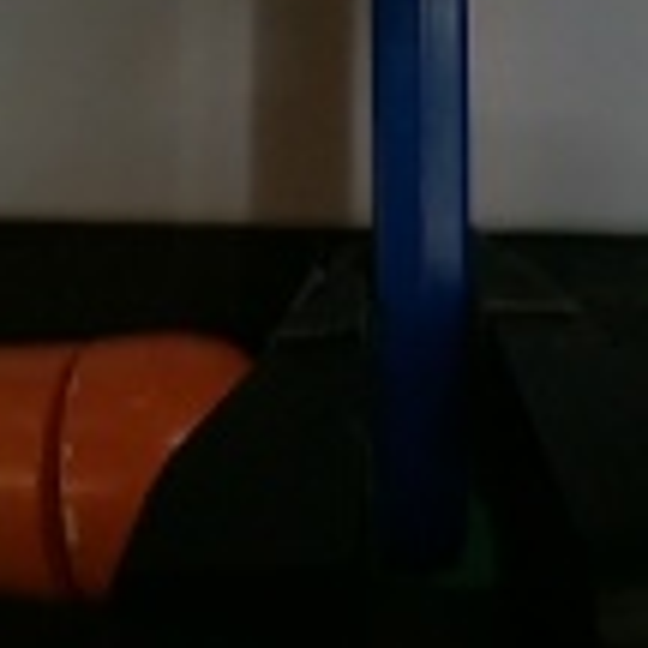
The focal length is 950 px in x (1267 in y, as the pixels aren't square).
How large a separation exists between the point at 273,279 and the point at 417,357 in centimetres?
6.1

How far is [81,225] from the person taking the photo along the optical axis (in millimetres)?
175

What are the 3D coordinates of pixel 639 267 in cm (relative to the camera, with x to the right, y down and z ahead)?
(5.7, -0.8, 16.9)

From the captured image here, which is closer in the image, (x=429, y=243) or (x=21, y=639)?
(x=429, y=243)

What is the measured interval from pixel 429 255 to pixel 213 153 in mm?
68

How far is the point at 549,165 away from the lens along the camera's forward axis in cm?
16.9

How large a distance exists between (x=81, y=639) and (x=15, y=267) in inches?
2.04

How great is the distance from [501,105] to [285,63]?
0.04 meters

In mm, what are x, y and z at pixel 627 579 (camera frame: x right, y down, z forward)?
(24, 15, 75)

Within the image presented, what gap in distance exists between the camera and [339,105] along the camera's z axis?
0.564 feet

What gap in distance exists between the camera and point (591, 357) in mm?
101

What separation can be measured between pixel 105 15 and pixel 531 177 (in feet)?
0.27

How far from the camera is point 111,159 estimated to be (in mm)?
175

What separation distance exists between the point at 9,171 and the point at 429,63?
0.304ft

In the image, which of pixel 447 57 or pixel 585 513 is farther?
pixel 447 57

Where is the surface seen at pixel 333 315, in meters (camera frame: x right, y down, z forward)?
(0.001, -0.001, 0.113)

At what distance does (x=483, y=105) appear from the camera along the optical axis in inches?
6.69

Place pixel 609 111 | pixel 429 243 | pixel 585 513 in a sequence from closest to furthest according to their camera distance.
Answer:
pixel 585 513
pixel 429 243
pixel 609 111

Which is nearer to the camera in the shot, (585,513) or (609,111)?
(585,513)

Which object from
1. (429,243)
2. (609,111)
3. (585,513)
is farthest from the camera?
(609,111)

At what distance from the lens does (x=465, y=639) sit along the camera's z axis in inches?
6.75

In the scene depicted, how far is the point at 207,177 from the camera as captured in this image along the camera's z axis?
17.4cm

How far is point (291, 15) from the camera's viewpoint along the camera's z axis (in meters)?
0.17
